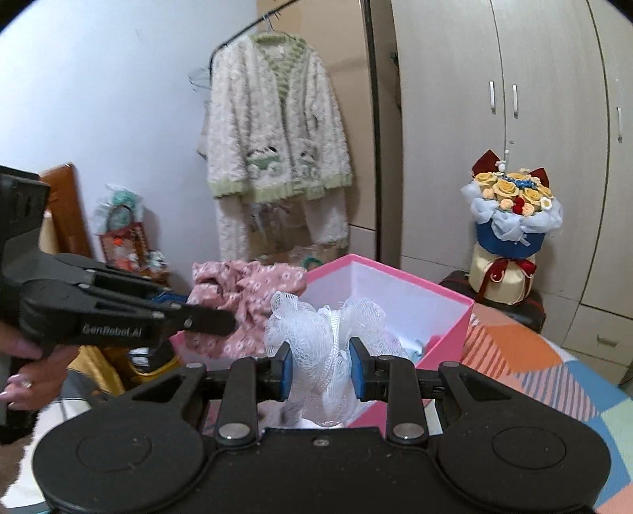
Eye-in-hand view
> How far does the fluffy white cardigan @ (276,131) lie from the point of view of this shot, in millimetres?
~906mm
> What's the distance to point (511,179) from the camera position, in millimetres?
~568mm
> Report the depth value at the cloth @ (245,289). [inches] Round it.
~9in
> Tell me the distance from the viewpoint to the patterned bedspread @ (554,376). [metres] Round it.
~0.31m
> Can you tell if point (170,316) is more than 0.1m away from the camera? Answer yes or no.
Yes
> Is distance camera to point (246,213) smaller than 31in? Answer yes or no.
No
